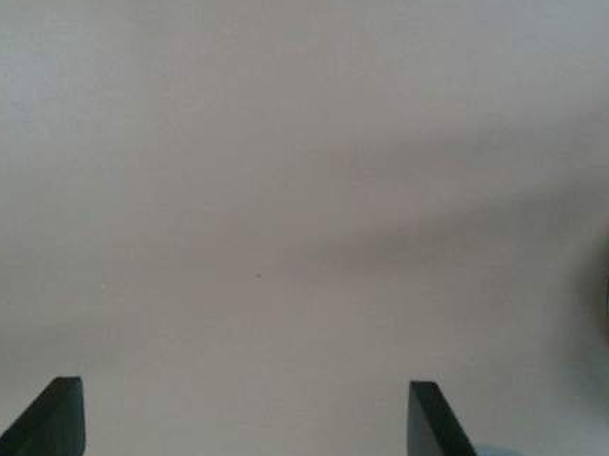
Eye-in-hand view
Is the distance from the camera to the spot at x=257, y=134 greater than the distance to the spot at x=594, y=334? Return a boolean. False
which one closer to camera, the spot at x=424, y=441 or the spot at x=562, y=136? The spot at x=424, y=441.
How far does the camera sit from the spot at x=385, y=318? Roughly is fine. About 50 cm.
